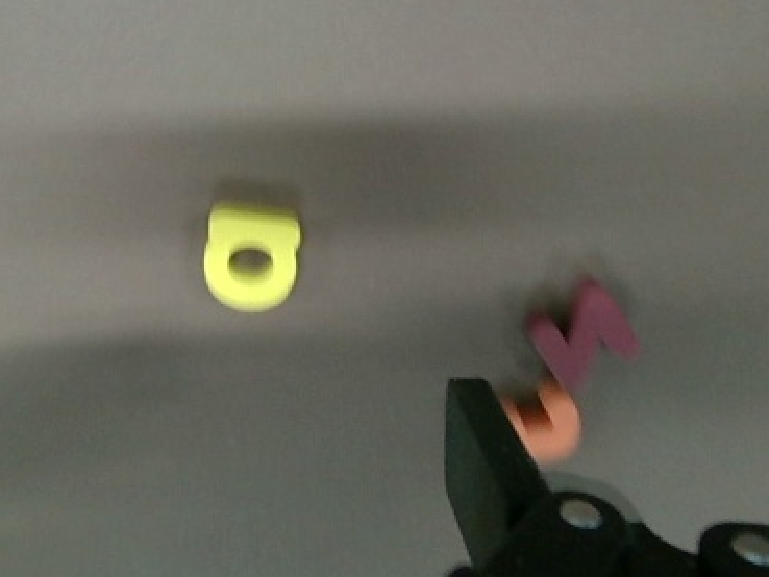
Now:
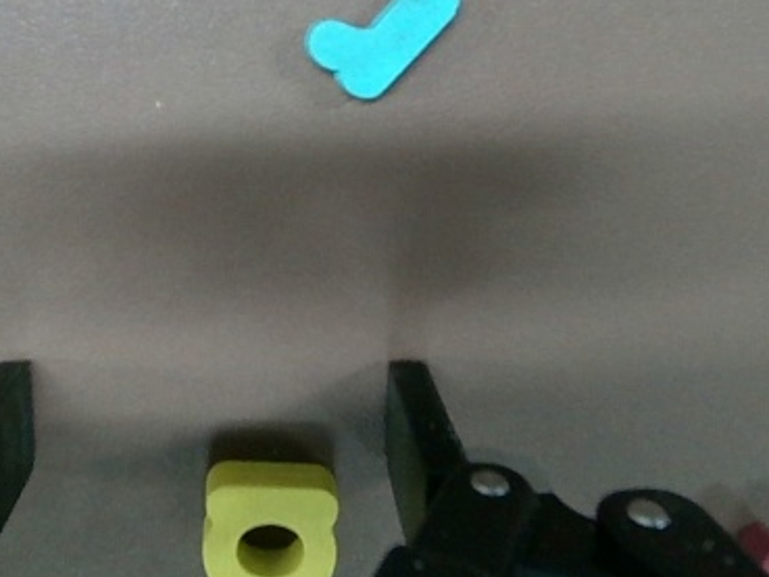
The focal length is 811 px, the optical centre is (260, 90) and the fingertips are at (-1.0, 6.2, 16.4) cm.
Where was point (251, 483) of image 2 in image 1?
[241, 213]
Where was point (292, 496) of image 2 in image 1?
[269, 227]
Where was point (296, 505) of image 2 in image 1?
[271, 233]
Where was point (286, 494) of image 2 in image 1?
[264, 225]
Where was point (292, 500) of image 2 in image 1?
[268, 230]
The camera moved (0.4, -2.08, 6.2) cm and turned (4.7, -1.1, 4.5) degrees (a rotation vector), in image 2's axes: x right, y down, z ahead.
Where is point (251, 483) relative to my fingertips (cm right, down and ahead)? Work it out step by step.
In image 1: (241, 213)
Lens distortion: small
Corrected for the turn = (241, 213) rotated by (-4.7, 1.1, -4.5) degrees = (269, 283)
Shift in y = 283 - 483 = -200 px
Pixels from centre = 283 - 90 = 193 px
Depth = (focal length * move down - pixels from centre * move ahead) / shift = (811 * (-2.08) - 193 * 6.2) / (-200) = (-1686.88 - 1196.6) / (-200) = -2883.48 / (-200) = 14.4 cm
Right of the camera = (x - centre x) * depth / focal length = (251 - 260) * 14.4 / 811 = -0.2 cm
Down from the camera = (y - centre y) * depth / focal length = (483 - 90) * 14.4 / 811 = 7.0 cm
Offset = (right, down, depth) - fingertips = (-0.2, 7.0, 14.4) - (-1.0, 6.2, 16.4) = (0.8, 0.8, -2.0) cm
Between the fingers? yes
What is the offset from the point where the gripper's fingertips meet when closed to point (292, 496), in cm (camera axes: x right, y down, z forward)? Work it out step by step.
In image 1: (269, 227)
Lens distortion: small
Corrected for the turn = (269, 227) rotated by (-4.7, 1.1, -4.5) degrees = (298, 295)
Shift in y = 295 - 496 = -201 px
Pixels from centre = 295 - 90 = 205 px
Depth = (focal length * move down - pixels from centre * move ahead) / shift = (811 * (-2.08) - 205 * 6.2) / (-201) = (-1686.88 - 1271) / (-201) = -2957.88 / (-201) = 14.7 cm
Right of the camera = (x - centre x) * depth / focal length = (292 - 260) * 14.7 / 811 = 0.6 cm
Down from the camera = (y - centre y) * depth / focal length = (496 - 90) * 14.7 / 811 = 7.4 cm
Offset = (right, down, depth) - fingertips = (0.6, 7.4, 14.7) - (-1.0, 6.2, 16.4) = (1.6, 1.2, -1.7) cm
Between the fingers? maybe
